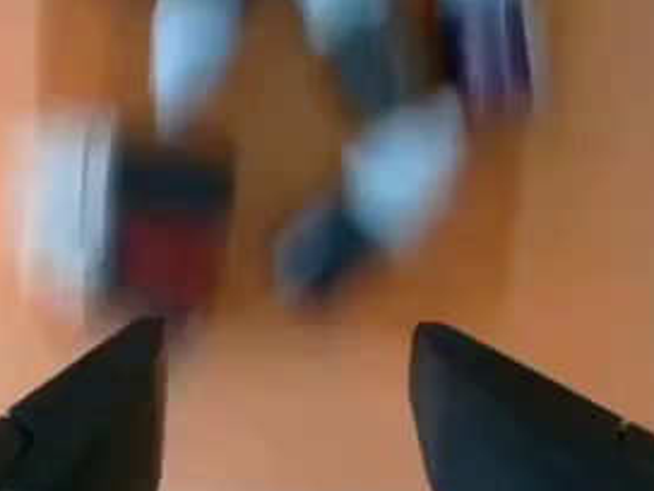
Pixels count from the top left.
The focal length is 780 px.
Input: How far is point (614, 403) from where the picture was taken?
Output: It's roughly 18 centimeters from the lens.
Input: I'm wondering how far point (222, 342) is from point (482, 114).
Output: My estimate is 8 centimeters.
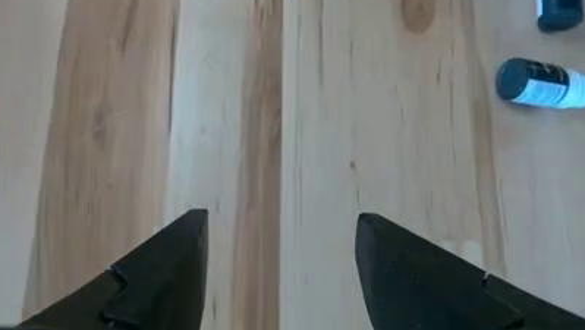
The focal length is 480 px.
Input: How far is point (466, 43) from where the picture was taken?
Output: It's roughly 23 centimeters from the lens.
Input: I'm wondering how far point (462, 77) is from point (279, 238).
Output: My estimate is 12 centimeters.
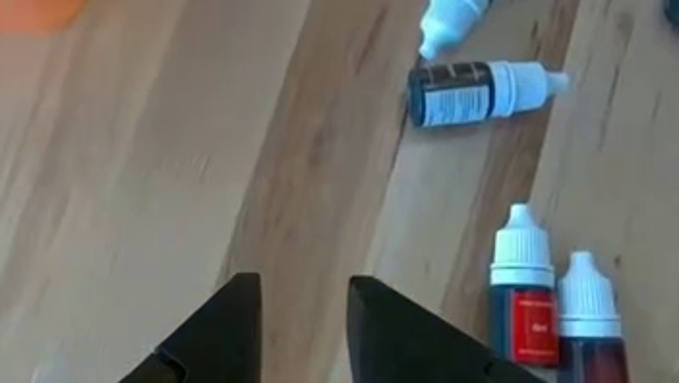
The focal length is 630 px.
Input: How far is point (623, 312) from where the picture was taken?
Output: It's roughly 21 centimeters from the lens.
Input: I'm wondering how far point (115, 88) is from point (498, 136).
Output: My estimate is 14 centimeters.
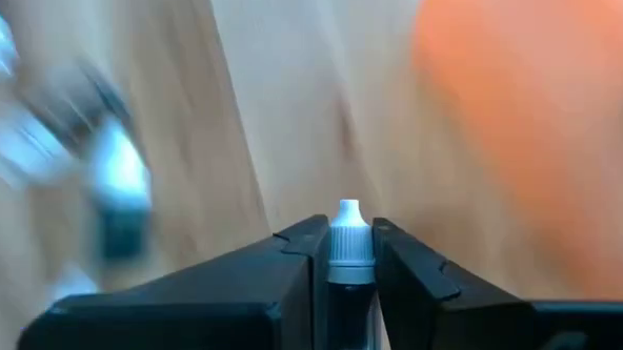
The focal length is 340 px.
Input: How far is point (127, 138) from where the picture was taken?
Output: It's roughly 13 centimeters from the lens.
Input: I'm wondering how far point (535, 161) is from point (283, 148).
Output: My estimate is 10 centimeters.
